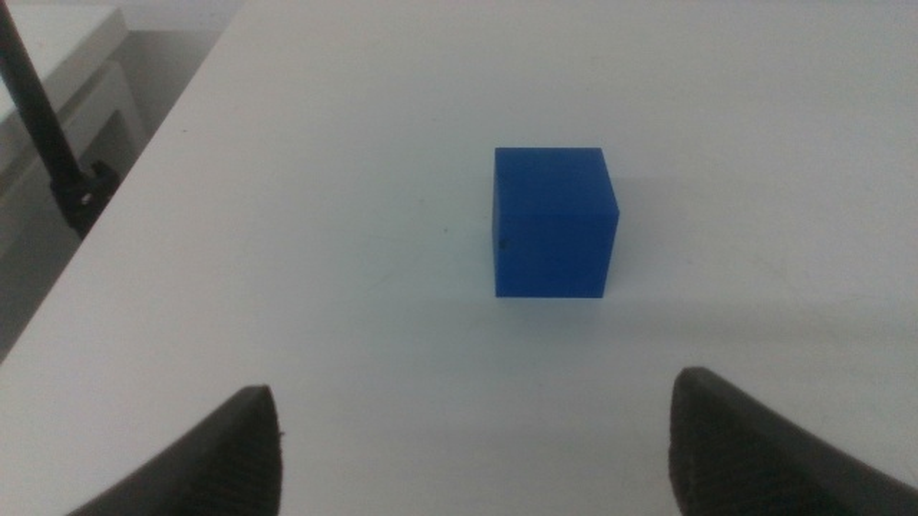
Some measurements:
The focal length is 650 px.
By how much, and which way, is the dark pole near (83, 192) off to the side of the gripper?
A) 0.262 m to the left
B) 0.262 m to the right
A

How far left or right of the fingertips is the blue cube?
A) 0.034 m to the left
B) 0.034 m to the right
B

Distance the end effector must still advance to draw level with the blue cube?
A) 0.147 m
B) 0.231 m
A

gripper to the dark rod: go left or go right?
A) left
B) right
A

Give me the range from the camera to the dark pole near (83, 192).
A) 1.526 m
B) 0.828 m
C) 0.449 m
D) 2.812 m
C

